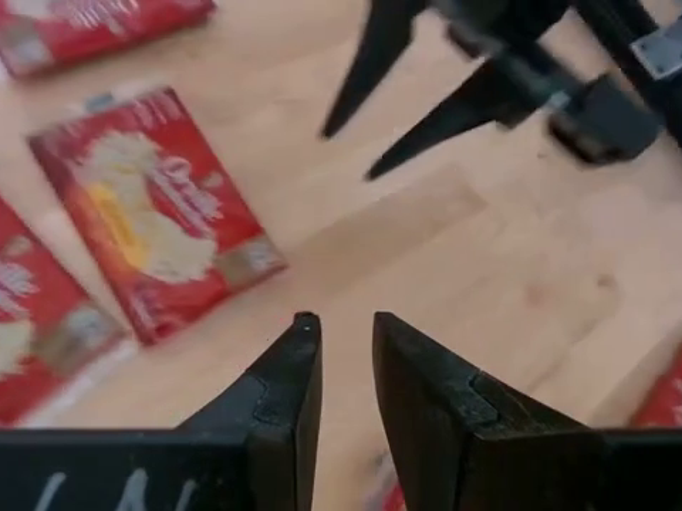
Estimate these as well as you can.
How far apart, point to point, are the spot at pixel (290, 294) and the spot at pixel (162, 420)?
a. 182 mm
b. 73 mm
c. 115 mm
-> c
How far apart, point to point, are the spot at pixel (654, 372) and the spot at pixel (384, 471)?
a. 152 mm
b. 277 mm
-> b
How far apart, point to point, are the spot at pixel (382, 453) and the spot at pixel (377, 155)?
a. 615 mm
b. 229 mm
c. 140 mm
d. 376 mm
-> b
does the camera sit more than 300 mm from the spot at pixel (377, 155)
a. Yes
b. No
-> a
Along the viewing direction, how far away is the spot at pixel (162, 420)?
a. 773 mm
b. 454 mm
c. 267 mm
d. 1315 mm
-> c
